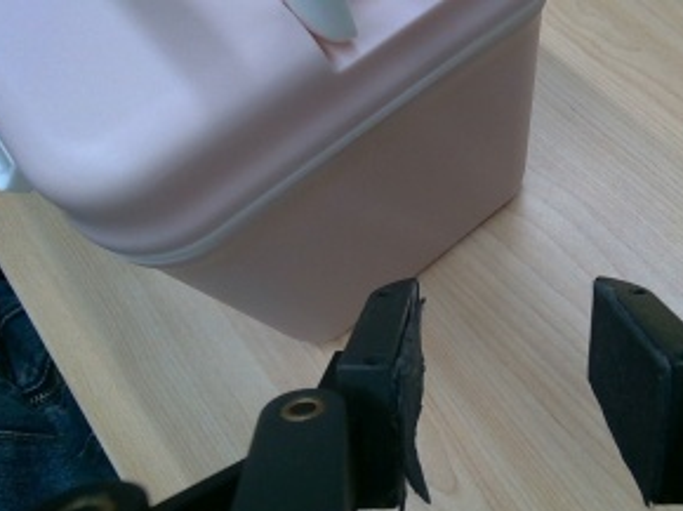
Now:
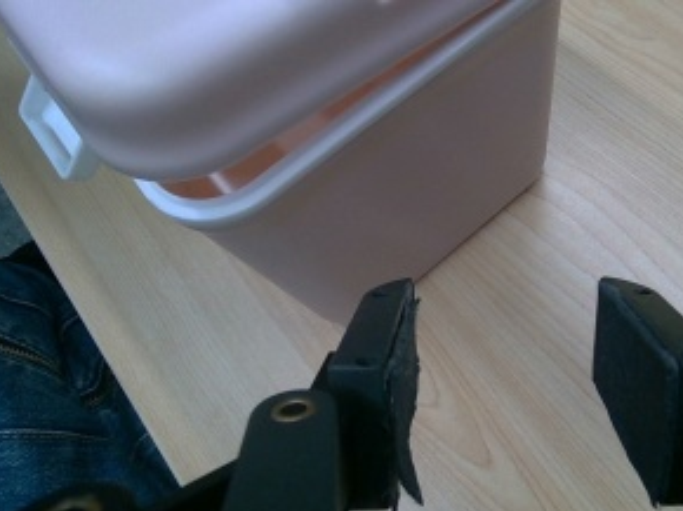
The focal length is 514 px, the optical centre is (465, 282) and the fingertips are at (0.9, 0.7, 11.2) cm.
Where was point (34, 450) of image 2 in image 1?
out of view
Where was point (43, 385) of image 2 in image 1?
out of view
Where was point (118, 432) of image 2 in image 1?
[69, 428]
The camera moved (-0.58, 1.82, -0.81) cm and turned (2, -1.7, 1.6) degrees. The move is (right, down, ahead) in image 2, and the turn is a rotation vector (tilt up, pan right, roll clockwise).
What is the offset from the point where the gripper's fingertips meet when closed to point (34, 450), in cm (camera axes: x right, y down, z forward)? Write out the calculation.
Match in image 1: out of view, so can't triangulate
Depth: about 23.4 cm
Right of the camera: about -19.9 cm
Down from the camera: about 7.8 cm
Offset = (right, down, depth) - fingertips = (-19.9, 7.8, 23.4) - (0.9, 0.7, 11.2) = (-20.8, 7.1, 12.2) cm
Is that point where the fingertips would close? no
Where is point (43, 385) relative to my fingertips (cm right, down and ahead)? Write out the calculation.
Match in image 1: out of view, so can't triangulate
Depth: about 25.5 cm
Right of the camera: about -21.2 cm
Down from the camera: about 5.2 cm
Offset = (right, down, depth) - fingertips = (-21.2, 5.2, 25.5) - (0.9, 0.7, 11.2) = (-22.1, 4.5, 14.3) cm
Is that point where the fingertips would close? no
